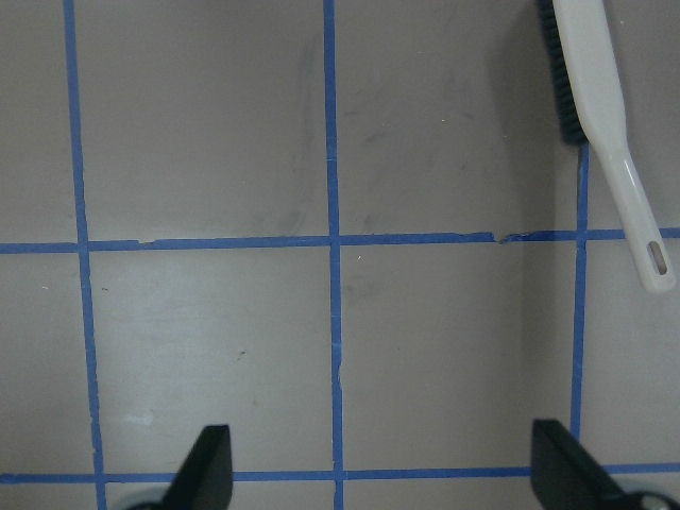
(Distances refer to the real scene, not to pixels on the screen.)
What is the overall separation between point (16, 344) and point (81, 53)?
0.959ft

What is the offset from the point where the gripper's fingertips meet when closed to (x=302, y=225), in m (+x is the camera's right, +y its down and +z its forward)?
(-0.054, -0.085, 0.316)

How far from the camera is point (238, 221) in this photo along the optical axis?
0.47 meters

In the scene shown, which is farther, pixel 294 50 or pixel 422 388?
pixel 422 388

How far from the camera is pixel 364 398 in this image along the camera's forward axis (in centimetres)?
49.3

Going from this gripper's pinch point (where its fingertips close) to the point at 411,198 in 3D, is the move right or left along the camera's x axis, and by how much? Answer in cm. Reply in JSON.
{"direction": "right", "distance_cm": 5.2}

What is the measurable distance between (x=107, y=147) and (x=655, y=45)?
0.52m

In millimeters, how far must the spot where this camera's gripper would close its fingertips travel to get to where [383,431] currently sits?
360

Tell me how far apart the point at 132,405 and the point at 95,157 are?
248mm

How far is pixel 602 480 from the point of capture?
11.2 centimetres

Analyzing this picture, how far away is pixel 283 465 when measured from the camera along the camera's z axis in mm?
501

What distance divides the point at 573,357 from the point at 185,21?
0.49 meters

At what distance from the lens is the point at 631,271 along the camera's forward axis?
0.48 meters

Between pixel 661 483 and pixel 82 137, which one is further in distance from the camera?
pixel 661 483

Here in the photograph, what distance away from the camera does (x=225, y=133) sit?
466mm

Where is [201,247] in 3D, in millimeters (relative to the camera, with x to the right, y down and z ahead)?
(-141, -5, 478)

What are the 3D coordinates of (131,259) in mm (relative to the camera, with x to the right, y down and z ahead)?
(-210, 8, 479)

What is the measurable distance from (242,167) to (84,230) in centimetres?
16.6

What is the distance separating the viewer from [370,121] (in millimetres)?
465

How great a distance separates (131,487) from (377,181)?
1.316 feet

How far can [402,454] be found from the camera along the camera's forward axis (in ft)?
1.64

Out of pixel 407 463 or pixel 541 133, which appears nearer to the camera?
pixel 541 133

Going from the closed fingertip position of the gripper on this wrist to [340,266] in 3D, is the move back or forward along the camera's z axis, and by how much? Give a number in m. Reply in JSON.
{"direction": "forward", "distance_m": 0.320}

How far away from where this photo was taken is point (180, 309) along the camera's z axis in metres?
0.48

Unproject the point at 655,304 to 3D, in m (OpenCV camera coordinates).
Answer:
(0.304, 0.052, 0.481)
